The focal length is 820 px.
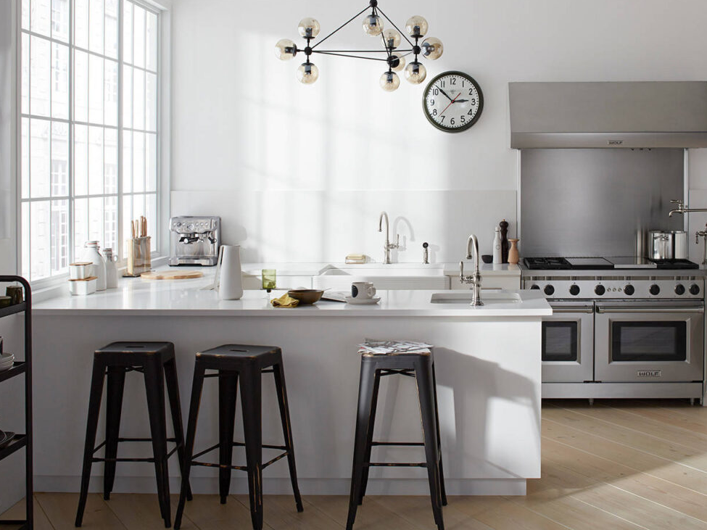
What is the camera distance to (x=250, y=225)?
19.9 ft

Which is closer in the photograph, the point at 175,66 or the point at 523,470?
the point at 523,470

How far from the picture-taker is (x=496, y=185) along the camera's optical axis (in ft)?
19.5

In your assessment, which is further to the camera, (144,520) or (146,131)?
(146,131)

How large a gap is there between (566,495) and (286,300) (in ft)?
5.18

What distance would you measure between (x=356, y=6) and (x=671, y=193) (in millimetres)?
2621

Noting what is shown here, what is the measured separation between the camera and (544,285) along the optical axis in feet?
17.6

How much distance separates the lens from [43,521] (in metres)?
3.55

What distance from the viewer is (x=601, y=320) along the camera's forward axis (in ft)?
17.4

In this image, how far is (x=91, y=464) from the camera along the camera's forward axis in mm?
3705

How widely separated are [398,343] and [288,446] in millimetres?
663

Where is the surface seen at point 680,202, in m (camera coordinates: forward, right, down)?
(5.81, 2.31, -0.44)

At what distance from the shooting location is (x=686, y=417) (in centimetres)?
514

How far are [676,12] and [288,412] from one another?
4.09 m

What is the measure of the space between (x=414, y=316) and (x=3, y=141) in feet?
6.50

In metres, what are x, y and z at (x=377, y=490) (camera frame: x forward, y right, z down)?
(3.82, 0.11, 1.04)

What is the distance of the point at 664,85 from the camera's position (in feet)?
18.2

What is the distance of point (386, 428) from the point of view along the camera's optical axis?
3762 millimetres

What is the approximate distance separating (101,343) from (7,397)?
483mm

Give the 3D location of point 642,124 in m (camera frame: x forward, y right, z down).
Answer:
(5.40, 1.90, -0.92)

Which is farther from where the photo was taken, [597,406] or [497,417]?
[597,406]
